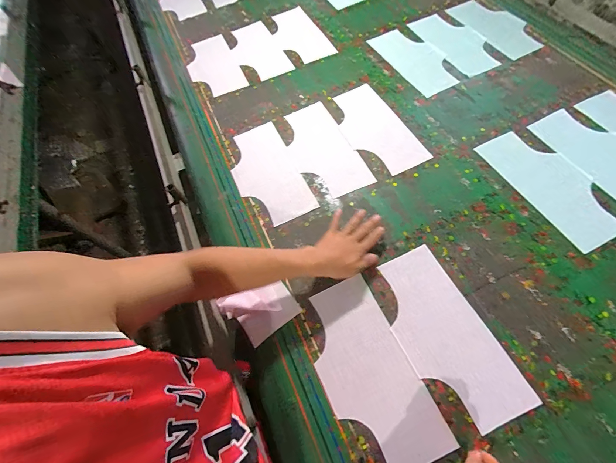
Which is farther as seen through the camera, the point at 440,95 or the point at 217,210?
the point at 440,95

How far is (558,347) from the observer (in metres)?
0.49

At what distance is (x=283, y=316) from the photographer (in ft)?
1.82

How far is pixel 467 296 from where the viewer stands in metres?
0.55

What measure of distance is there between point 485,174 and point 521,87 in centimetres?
33.1

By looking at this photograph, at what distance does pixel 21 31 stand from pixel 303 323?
1.40 m

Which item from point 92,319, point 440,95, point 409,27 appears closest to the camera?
point 92,319

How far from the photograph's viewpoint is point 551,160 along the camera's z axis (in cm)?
66.8

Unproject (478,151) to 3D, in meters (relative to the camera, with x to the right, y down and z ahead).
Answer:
(0.410, -0.192, 0.694)

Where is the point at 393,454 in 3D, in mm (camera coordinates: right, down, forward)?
(132, 347, 447)

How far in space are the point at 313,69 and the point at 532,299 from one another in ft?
2.77

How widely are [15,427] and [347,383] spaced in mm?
434

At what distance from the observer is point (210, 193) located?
723mm

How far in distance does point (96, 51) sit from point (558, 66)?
1492 millimetres

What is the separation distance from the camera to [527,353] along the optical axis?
49.3 centimetres

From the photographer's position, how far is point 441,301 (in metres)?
0.55

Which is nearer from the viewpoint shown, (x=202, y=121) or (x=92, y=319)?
(x=92, y=319)

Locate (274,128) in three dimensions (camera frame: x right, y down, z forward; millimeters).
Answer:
(-92, -280, 781)

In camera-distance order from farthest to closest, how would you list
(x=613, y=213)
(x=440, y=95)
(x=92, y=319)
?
1. (x=440, y=95)
2. (x=613, y=213)
3. (x=92, y=319)

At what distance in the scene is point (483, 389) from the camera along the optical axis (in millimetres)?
473

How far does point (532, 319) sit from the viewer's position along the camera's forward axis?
517 millimetres

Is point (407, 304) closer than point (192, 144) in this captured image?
Yes

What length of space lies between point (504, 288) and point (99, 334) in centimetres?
62.6
